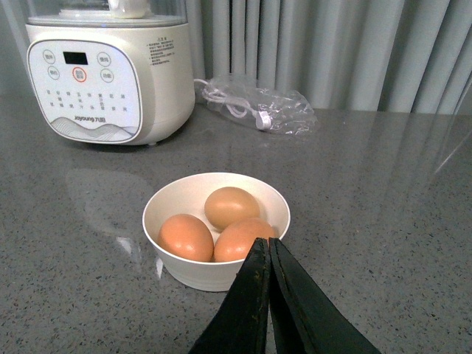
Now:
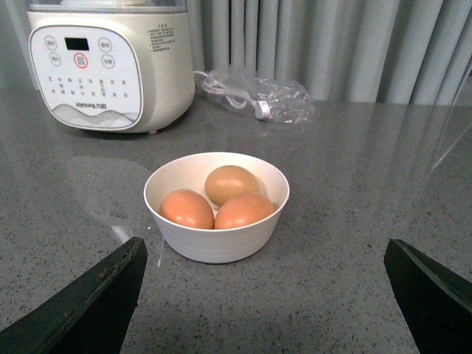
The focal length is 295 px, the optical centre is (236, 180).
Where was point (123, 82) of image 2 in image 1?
[122, 96]
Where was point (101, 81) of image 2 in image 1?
[100, 95]
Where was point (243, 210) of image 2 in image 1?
[243, 239]
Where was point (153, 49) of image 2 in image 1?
[153, 63]
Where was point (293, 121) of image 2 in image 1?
[293, 132]
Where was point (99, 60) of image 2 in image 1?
[98, 74]
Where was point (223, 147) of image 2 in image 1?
[223, 161]
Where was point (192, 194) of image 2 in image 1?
[192, 219]
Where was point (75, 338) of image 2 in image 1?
on the gripper
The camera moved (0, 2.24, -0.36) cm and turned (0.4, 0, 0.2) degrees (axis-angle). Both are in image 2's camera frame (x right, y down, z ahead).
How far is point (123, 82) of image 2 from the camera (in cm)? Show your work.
Same point in image 1: (122, 96)
Lens distortion: small
Without the rotation = (122, 96) rotated by (-0.4, 0, -0.2) degrees = (122, 99)
Disparity in y = 99 − 82 = 17 px
Pixels from centre = 99 − 180 = -81 px
Depth = (focal length × move down − pixels from centre × move ahead) / disparity = (295 × 2.24 − (-81) × (-0.36)) / 17 = (660.8 − 29.16) / 17 = 631.64 / 17 = 37.2 cm
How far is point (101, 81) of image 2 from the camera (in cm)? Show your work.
Same point in image 1: (100, 95)
Lens distortion: small
Without the rotation = (100, 95) rotated by (-0.4, 0, -0.2) degrees = (100, 98)
Disparity in y = 98 − 81 = 17 px
Pixels from centre = 98 − 180 = -82 px
Depth = (focal length × move down − pixels from centre × move ahead) / disparity = (295 × 2.24 − (-82) × (-0.36)) / 17 = (660.8 − 29.52) / 17 = 631.28 / 17 = 37.1 cm
